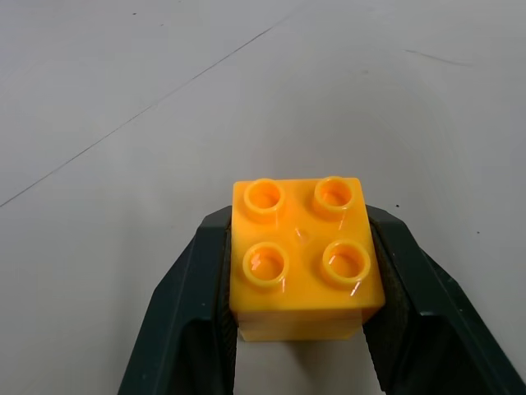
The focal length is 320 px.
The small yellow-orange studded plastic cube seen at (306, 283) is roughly 3.3 centimetres across.
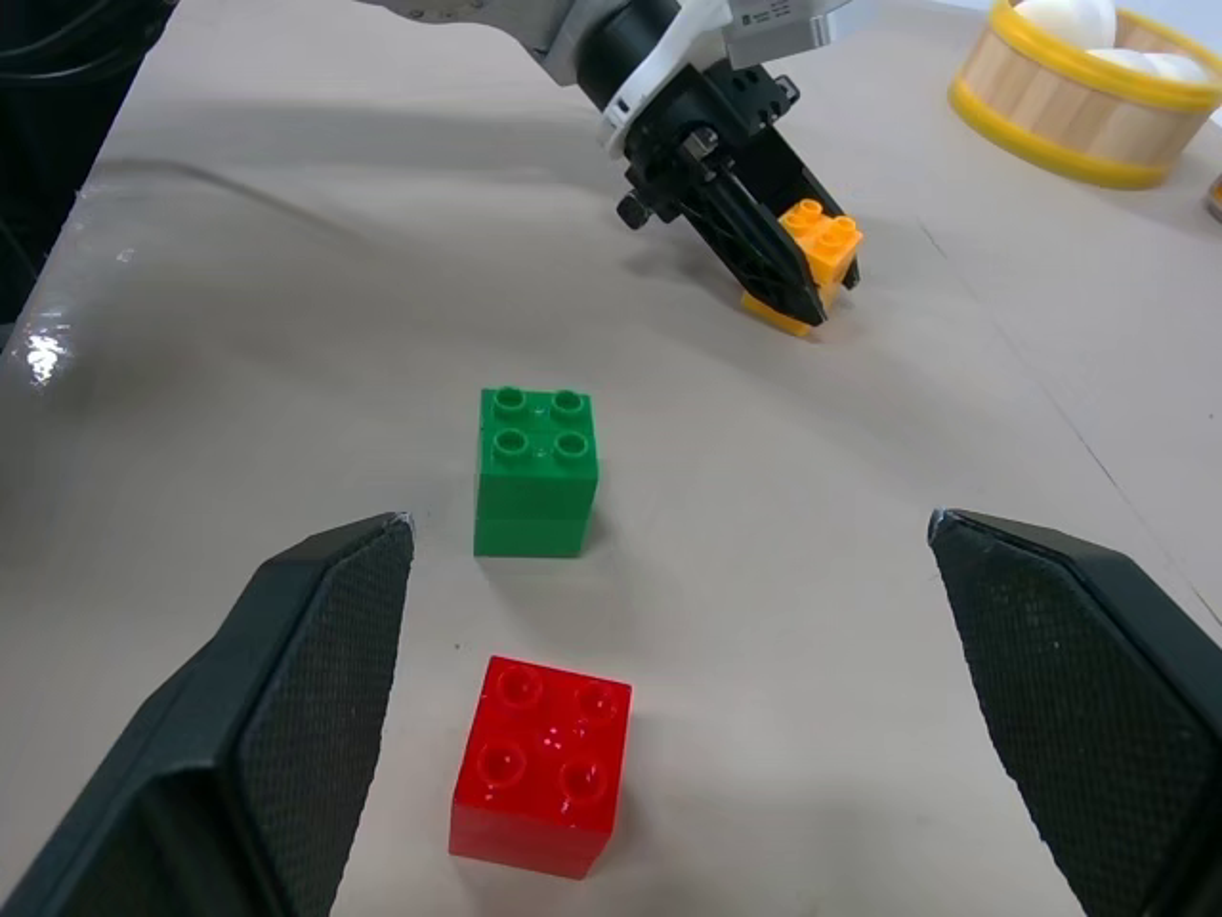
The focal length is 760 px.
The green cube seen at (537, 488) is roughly 3.0 centimetres across.
